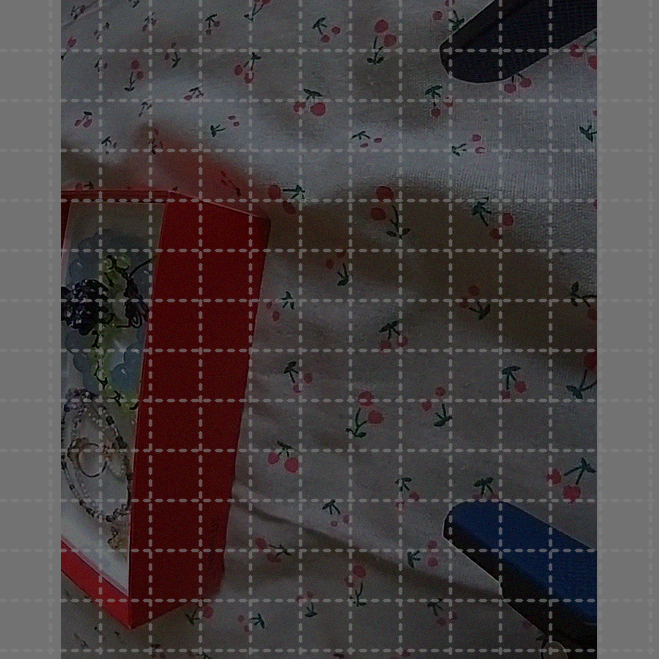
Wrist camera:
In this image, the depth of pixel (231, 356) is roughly 20 centimeters.
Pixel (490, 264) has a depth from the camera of 15 centimeters.
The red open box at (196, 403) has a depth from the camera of 18 centimeters.
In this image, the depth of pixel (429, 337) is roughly 18 centimeters.
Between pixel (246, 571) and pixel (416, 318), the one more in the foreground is pixel (416, 318).
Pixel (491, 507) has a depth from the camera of 11 centimeters.
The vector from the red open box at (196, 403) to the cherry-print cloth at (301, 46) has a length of 15 centimeters.
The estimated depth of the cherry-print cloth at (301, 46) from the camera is 19 centimeters.
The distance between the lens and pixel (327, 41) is 18 centimeters.
